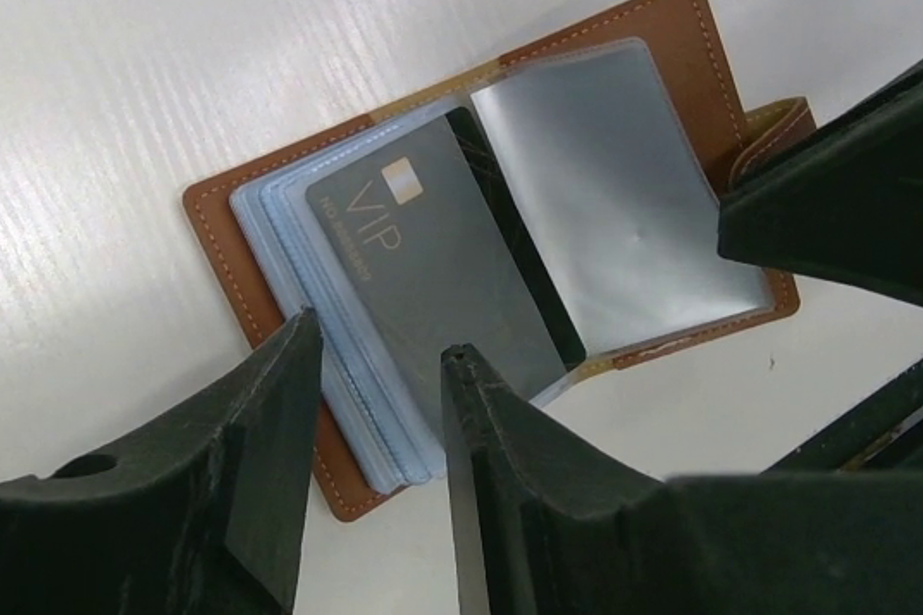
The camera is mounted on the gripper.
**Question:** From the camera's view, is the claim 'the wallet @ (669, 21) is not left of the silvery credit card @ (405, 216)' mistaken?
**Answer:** No

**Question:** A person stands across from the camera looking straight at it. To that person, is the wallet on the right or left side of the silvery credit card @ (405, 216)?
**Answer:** Left

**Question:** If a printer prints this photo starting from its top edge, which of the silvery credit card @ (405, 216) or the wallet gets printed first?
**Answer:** The wallet

